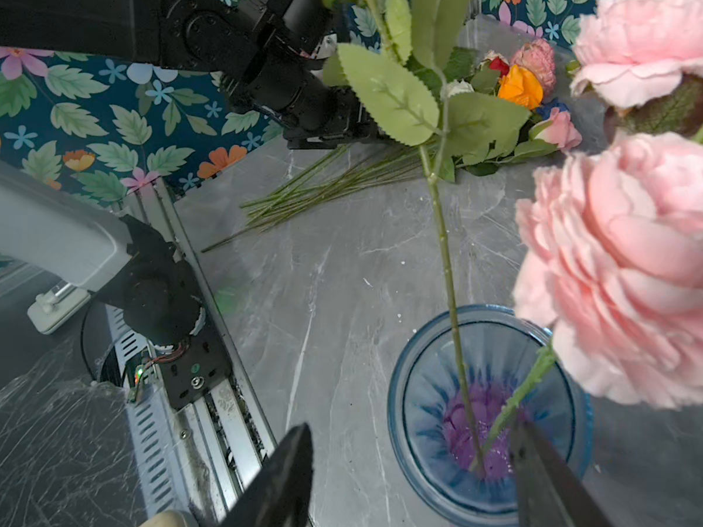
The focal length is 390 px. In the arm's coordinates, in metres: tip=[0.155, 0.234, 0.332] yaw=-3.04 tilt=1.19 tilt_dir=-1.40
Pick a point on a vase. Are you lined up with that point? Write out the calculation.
Vase: pixel (475, 501)
Spot straight below the gripper: (451, 505)
Error right in the image ≈ 0.011 m
Error up in the image ≈ 0.002 m
Image right, in the arm's axes = (cos(yaw), sin(yaw)) = (cos(-3.04), sin(-3.04)) = (-0.995, -0.101)
Image up, in the arm's axes = (-sin(yaw), cos(yaw)) = (0.101, -0.995)
Move = error right × image right + error up × image up = 0.011 × (-0.995, -0.101) + 0.002 × (0.101, -0.995) = (-0.011, -0.003) m
Target = tip + move = (0.155, 0.234) + (-0.011, -0.003) = (0.144, 0.231) m
Distance to move = √((-0.011)² + (-0.003)²) = 0.011 m
Lined up (within 0.02 m)? 0.011 < 0.02, so yes
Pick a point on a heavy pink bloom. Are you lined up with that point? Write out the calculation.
Heavy pink bloom: pixel (651, 227)
Spot straight below the gripper: (451, 505)
Error right in the image ≈ 0.066 m
Error up in the image ≈ 0.039 m
Image right, in the arm's axes = (cos(yaw), sin(yaw)) = (cos(-3.04), sin(-3.04)) = (-0.995, -0.101)
Image up, in the arm's axes = (-sin(yaw), cos(yaw)) = (0.101, -0.995)
Move = error right × image right + error up × image up = 0.066 × (-0.995, -0.101) + 0.039 × (0.101, -0.995) = (-0.062, -0.045) m
Target = tip + move = (0.155, 0.234) + (-0.062, -0.045) = (0.093, 0.189) m
Distance to move = √((-0.062)² + (-0.045)²) = 0.077 m
Lined up (within 0.02 m)? 0.077 ≥ 0.02, so no
